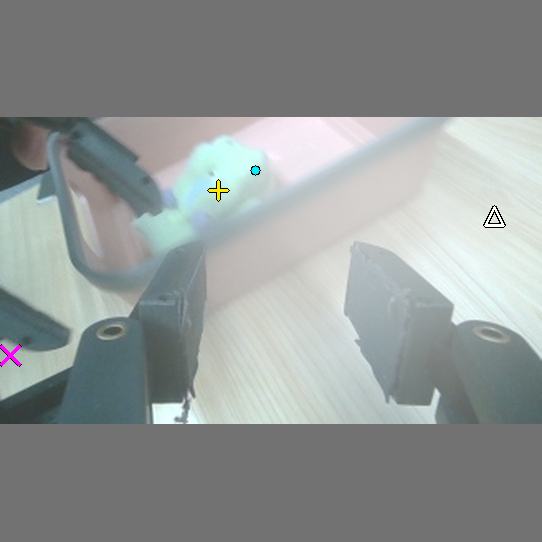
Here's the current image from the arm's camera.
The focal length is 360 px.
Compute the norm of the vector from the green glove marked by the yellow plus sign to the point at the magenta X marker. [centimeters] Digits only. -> 21.0
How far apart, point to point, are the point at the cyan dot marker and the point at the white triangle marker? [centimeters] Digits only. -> 17.8
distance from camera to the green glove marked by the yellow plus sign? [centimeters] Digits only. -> 26.4
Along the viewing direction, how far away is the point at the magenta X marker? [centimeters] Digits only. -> 26.8
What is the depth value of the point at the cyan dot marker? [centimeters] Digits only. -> 26.2
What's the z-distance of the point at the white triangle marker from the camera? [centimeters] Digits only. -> 27.2
